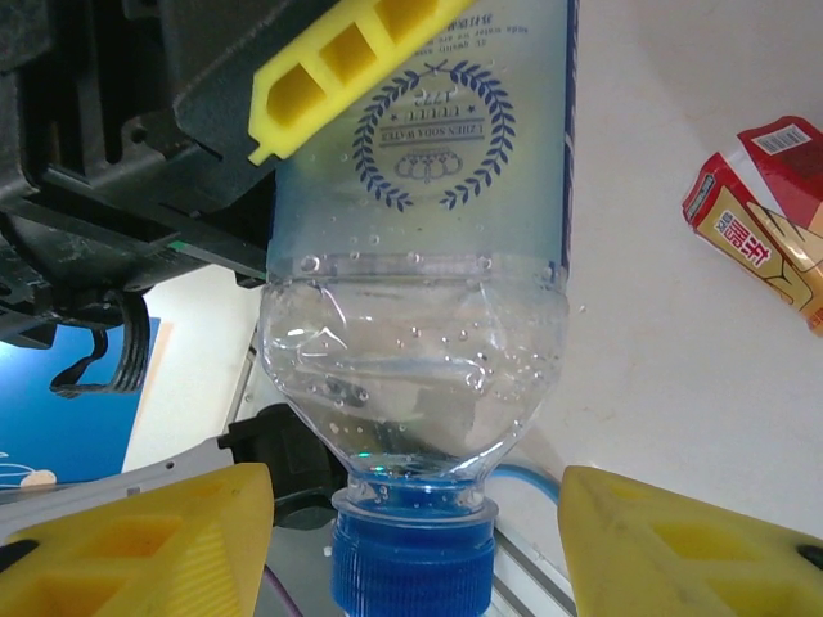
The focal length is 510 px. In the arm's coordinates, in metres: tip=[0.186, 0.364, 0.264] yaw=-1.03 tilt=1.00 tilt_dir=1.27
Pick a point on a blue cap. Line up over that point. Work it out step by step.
Blue cap: pixel (399, 568)
Going straight down, the gripper lands at: (759, 444)
Error right in the image ≈ 0.002 m
Error up in the image ≈ -0.012 m
Image right, in the arm's axes = (cos(yaw), sin(yaw)) = (cos(-1.03), sin(-1.03)) = (0.515, -0.857)
Image up, in the arm's axes = (-sin(yaw), cos(yaw)) = (0.857, 0.515)
Move = error right * image right + error up * image up = 0.002 * (0.515, -0.857) + (-0.012) * (0.857, 0.515) = (-0.009, -0.008) m
Goal = tip + move = (0.186, 0.364) + (-0.009, -0.008) = (0.177, 0.356) m
Length of the move = sqrt((-0.009)^2 + (-0.008)^2) = 0.012 m
Lined up before moving (within 0.02 m)? 0.012 < 0.02, so yes
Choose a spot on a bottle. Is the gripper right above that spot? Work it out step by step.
Bottle: pixel (416, 309)
Going straight down, the gripper lands at: (759, 444)
Error right in the image ≈ 0.009 m, ignoring height (the point only appears left of the landing spot because of the viewpoint)
Error up in the image ≈ 0.032 m
Image right, in the arm's axes = (cos(yaw), sin(yaw)) = (cos(-1.03), sin(-1.03)) = (0.515, -0.857)
Image up, in the arm's axes = (-sin(yaw), cos(yaw)) = (0.857, 0.515)
Move = error right * image right + error up * image up = 0.009 * (0.515, -0.857) + 0.032 * (0.857, 0.515) = (0.032, 0.009) m
Goal = tip + move = (0.186, 0.364) + (0.032, 0.009) = (0.218, 0.373) m
Length of the move = sqrt(0.032^2 + 0.009^2) = 0.033 m
Lined up (within 0.02 m)? 0.033 >= 0.02, so no
